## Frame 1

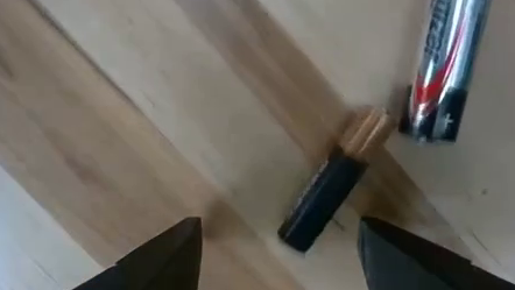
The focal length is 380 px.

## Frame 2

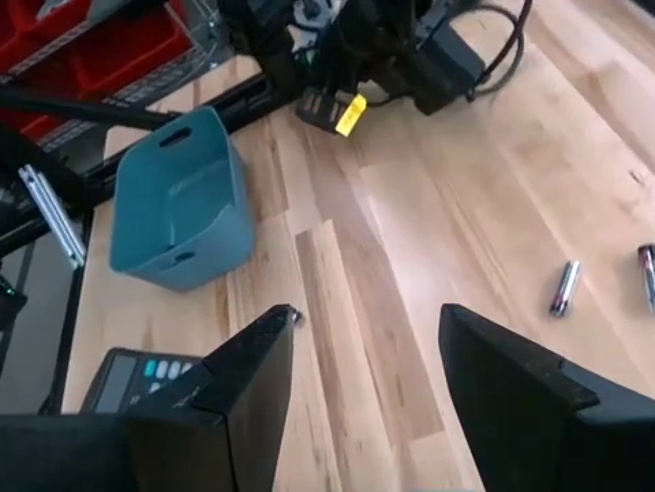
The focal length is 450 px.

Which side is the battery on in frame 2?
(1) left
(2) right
(2)
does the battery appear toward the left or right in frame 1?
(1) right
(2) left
(1)
